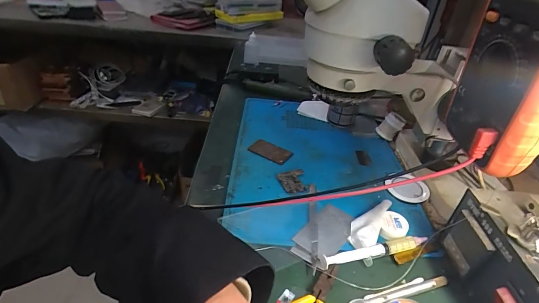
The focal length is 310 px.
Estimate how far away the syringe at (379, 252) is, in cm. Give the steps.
Opposite edges: (317, 264), (427, 239)
Actual span: about 11.8 cm
Span in pixels = sqrt((427 - 317)^2 + (264 - 239)^2) = 113 px
Depth = focal length * actual span / span in pixels = 310 * 11.8 / 113 = 32.4 cm
